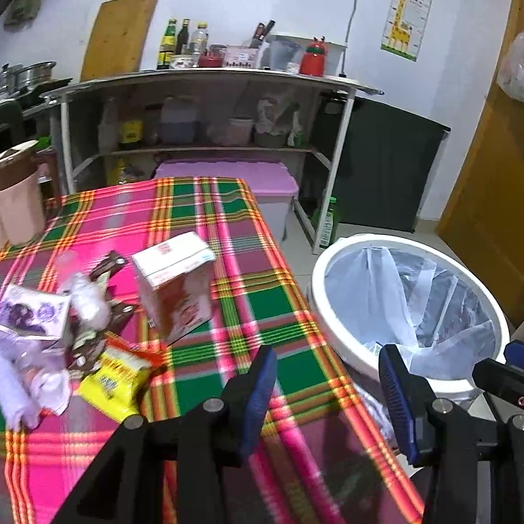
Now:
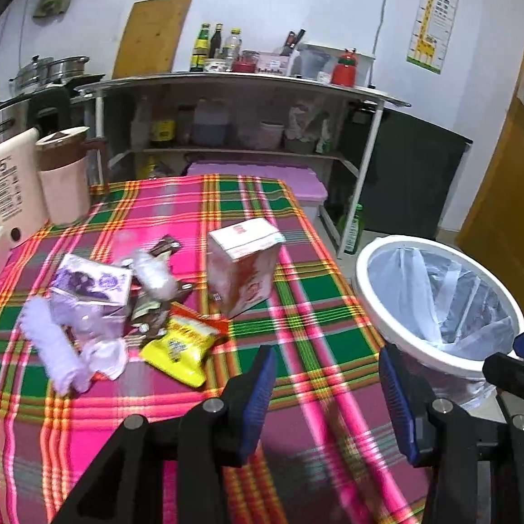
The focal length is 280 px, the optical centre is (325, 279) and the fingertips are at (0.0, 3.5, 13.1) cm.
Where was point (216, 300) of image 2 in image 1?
[151, 326]
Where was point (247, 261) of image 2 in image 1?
[171, 286]
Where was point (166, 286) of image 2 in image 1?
[99, 315]
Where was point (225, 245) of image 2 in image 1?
[145, 270]
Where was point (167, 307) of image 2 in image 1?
[103, 336]
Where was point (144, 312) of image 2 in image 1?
[82, 342]
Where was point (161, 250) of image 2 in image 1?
[103, 270]
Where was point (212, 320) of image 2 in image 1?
[144, 352]
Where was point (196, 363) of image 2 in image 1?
[129, 400]
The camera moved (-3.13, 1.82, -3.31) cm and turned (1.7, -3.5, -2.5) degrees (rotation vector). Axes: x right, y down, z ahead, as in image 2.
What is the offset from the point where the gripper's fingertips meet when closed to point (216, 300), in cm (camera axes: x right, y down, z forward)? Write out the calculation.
In image 1: (151, 326)
Lens distortion: too large to triangulate
Depth ≈ 22.3 cm
Right of the camera ≈ -9.2 cm
Down from the camera ≈ 1.7 cm
From the fingertips = (right, down, depth) - fingertips = (-9.2, 1.7, 22.3) - (0.0, 3.5, 13.1) = (-9.2, -1.8, 9.2) cm
Between the fingers? no
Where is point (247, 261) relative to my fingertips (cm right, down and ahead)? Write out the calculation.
In image 1: (171, 286)
Lens distortion: too large to triangulate
Depth ≈ 19.6 cm
Right of the camera ≈ -5.7 cm
Down from the camera ≈ -1.3 cm
From the fingertips = (right, down, depth) - fingertips = (-5.7, -1.3, 19.6) - (0.0, 3.5, 13.1) = (-5.7, -4.8, 6.5) cm
Between the fingers? no
